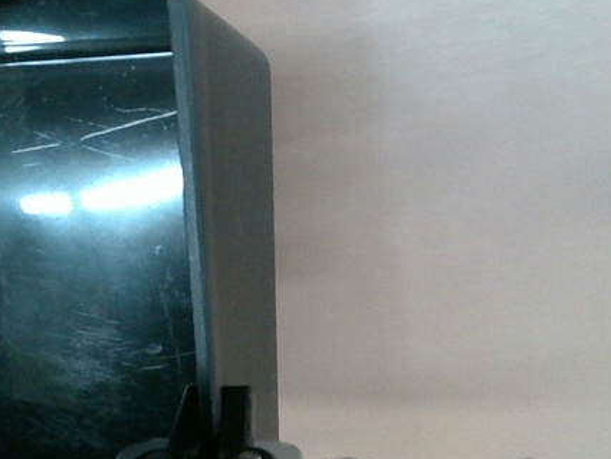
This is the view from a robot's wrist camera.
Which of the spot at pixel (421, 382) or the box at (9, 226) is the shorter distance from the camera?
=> box at (9, 226)
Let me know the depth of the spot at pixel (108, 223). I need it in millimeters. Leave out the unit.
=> 209
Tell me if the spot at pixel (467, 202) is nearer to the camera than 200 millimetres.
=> no
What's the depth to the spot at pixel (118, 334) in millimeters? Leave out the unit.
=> 221
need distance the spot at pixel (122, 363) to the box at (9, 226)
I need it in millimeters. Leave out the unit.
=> 73
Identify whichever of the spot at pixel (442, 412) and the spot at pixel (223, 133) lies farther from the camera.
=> spot at pixel (442, 412)
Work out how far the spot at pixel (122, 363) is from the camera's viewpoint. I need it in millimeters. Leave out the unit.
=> 224
